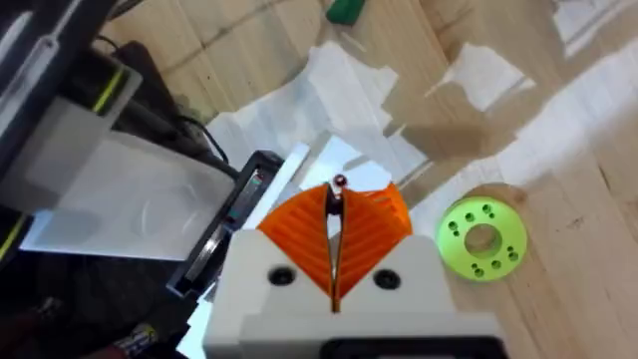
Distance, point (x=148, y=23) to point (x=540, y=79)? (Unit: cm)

43.2 centimetres

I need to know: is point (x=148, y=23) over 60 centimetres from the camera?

no

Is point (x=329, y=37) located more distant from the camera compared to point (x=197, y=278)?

yes

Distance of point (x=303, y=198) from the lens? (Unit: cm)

16.1 centimetres

